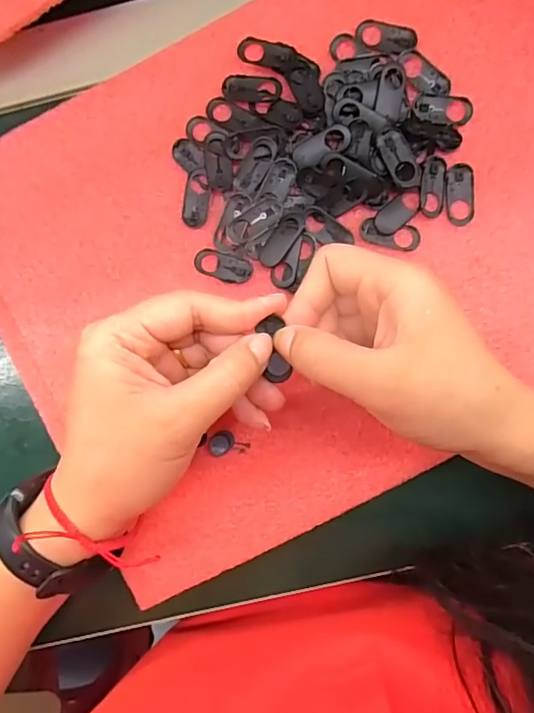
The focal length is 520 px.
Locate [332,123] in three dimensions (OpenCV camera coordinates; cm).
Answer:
(3.4, -12.0, 26.9)

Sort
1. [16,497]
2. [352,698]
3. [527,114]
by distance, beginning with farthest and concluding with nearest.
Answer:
[527,114], [16,497], [352,698]

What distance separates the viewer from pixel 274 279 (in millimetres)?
280

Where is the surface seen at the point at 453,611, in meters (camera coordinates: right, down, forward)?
(0.083, 0.114, 0.233)

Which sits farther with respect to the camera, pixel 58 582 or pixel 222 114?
pixel 222 114

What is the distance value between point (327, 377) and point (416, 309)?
4.4cm

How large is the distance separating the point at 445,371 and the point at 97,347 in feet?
0.454

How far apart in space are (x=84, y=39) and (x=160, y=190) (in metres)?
0.099

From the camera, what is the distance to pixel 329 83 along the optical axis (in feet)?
0.889

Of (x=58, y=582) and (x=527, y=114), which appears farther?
(x=527, y=114)

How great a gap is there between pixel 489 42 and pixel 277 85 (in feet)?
0.376

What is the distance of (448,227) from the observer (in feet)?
0.910

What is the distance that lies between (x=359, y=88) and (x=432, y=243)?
3.46 inches

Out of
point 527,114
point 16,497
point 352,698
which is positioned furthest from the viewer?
point 527,114

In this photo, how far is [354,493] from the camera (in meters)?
0.281

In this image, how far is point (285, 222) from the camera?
0.907 ft

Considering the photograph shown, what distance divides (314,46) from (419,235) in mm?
114

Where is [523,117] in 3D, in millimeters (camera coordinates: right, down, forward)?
(135, -125, 275)

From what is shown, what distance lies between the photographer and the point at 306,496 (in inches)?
11.11

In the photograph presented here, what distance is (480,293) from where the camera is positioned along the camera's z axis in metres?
0.278

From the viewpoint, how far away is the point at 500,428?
0.203 m

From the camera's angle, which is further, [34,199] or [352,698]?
[34,199]

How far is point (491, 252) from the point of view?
27.7 cm
